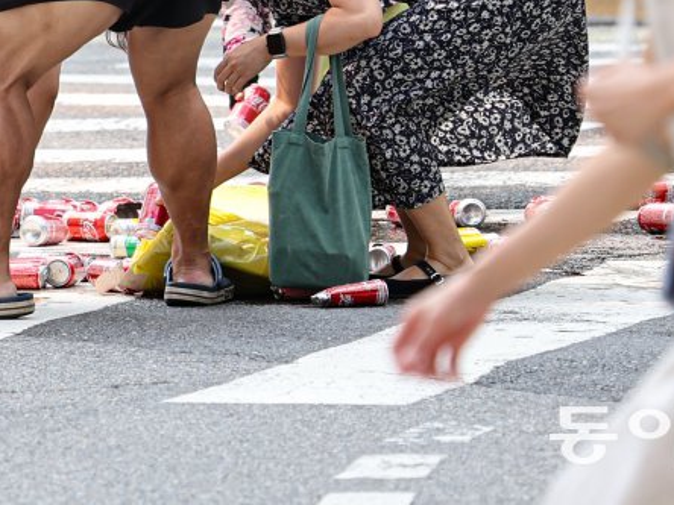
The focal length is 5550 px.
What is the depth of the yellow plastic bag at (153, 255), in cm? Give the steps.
Edges: (132, 257), (268, 259)
Real span ≈ 33.8 cm
Apparent span = √((268 − 132)² + (259 − 257)²) = 136 px
Distance from the camera = focal length × real span / apparent span = 5550 × 33.8 / 136 = 1379.3 cm
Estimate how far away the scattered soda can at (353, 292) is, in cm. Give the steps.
Edges: (310, 297), (388, 291)
Real span ≈ 18.8 cm
Apparent span = √((388 − 310)² + (297 − 291)²) = 78 px
Distance from the camera = focal length × real span / apparent span = 5550 × 18.8 / 78 = 1337.7 cm
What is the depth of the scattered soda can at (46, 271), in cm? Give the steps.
Edges: (10, 274), (74, 274)
Real span ≈ 16.2 cm
Apparent span = 74 − 10 = 64 px
Distance from the camera = focal length × real span / apparent span = 5550 × 16.2 / 64 = 1404.8 cm
